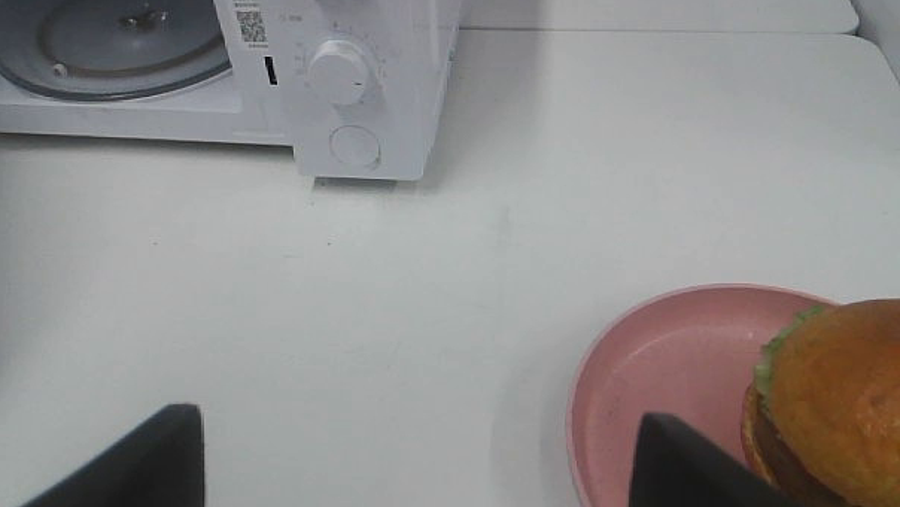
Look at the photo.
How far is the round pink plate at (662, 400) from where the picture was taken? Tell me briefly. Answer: 403 millimetres, roughly.
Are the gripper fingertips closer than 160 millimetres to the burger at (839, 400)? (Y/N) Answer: N
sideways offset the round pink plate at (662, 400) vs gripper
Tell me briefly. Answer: Maybe 133 millimetres to the right.
